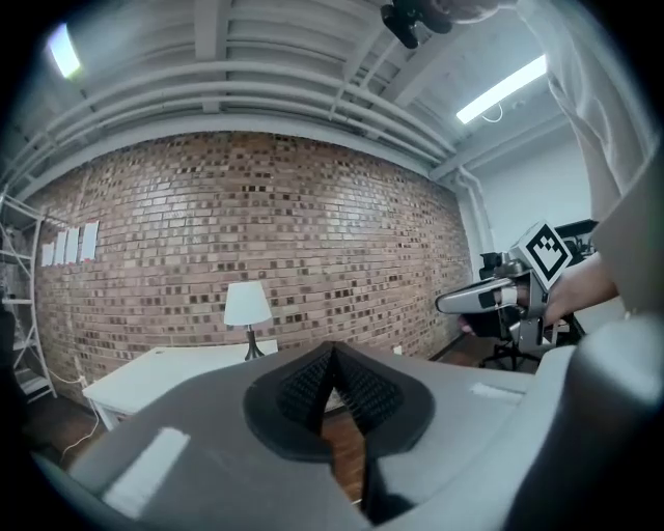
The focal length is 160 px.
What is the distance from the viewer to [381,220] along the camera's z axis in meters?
1.399

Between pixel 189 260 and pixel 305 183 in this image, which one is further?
pixel 305 183

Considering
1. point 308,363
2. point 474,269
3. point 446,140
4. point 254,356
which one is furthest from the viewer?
point 474,269

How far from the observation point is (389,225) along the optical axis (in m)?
1.436

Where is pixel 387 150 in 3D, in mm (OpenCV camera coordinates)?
(696, -1436, 1645)

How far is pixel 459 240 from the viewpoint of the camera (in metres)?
2.053

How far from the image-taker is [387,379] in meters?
0.060

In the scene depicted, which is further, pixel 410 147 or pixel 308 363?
pixel 410 147

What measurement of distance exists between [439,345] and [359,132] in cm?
272.6

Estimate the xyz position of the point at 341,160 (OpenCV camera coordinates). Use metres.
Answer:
(0.095, -1.006, 1.331)

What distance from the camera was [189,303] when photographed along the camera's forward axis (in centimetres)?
74.3

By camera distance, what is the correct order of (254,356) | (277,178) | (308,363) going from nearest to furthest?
(308,363)
(254,356)
(277,178)

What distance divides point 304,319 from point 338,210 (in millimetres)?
881

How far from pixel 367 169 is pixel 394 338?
167.4cm

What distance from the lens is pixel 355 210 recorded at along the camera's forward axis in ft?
4.253

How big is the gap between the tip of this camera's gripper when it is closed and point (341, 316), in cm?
106.1

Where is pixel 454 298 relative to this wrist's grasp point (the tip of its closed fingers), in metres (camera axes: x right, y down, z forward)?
(0.150, -0.011, 0.059)

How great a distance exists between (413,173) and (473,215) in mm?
1483

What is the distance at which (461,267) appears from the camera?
197.1cm

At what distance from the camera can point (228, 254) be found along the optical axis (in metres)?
0.877

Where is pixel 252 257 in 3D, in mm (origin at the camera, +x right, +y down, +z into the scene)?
(-504, -48, 933)

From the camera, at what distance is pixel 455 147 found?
1826 mm

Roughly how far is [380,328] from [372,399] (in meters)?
1.319

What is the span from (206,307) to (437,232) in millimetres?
2444

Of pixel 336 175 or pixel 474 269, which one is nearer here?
pixel 336 175

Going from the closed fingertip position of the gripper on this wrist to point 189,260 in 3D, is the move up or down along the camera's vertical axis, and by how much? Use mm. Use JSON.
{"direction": "up", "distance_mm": 81}

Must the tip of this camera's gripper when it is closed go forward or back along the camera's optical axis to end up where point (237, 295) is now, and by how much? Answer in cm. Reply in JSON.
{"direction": "forward", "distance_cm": 48.6}
